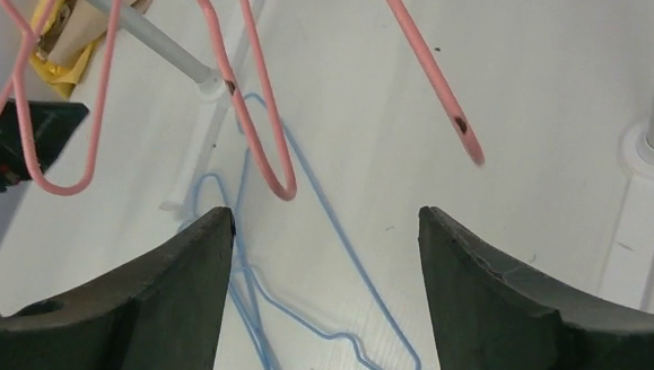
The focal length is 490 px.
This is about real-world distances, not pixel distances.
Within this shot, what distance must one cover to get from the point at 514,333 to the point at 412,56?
0.51 meters

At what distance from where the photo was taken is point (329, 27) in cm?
61.8

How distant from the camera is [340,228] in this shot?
524 mm

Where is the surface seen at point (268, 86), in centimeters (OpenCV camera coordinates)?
(-7.4, -12.6, 61.4)

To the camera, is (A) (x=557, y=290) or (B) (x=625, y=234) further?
(B) (x=625, y=234)

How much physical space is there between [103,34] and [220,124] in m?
0.34

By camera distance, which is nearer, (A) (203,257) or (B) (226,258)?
(A) (203,257)

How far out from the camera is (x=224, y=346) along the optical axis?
539mm

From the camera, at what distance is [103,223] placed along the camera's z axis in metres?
0.68

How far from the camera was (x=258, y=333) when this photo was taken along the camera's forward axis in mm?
526

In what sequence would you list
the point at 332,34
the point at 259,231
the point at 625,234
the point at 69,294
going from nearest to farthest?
the point at 69,294 → the point at 625,234 → the point at 259,231 → the point at 332,34

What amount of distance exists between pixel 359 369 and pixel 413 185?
0.19 meters

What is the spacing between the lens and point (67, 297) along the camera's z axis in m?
0.08

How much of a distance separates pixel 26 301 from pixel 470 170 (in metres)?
0.63

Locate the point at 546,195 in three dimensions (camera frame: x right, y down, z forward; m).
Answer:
(0.202, 0.010, 0.448)

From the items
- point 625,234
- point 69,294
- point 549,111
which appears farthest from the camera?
point 549,111

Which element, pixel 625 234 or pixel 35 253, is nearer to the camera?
pixel 625 234

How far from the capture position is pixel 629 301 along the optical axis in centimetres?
38.2

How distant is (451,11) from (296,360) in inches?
16.40

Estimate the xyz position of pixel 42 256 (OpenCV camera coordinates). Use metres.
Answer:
(-0.409, 0.103, 0.706)

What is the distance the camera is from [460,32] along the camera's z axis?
53.6 cm

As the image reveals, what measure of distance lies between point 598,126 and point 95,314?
47.6cm

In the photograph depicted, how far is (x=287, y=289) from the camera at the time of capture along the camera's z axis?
52.9 centimetres
